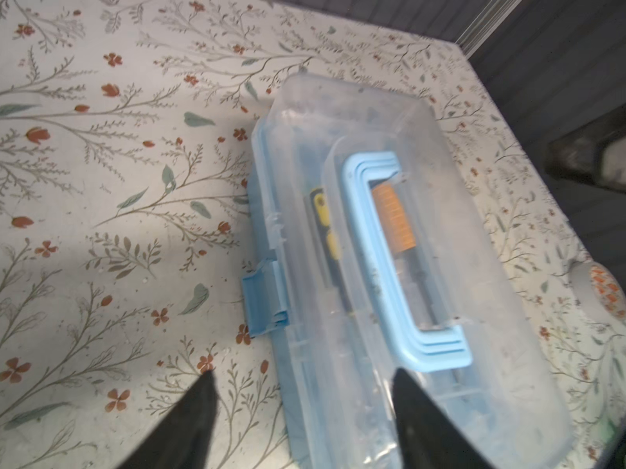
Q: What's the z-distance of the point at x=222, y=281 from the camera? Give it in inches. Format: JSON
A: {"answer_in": 9}
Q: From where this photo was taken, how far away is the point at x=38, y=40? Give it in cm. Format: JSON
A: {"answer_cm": 24}
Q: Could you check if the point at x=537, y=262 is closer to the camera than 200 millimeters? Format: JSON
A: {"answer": false}
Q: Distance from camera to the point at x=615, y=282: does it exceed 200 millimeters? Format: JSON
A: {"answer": true}
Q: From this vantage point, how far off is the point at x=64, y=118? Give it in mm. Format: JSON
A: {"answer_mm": 224}
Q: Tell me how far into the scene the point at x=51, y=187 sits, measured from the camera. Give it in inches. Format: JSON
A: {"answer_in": 8}
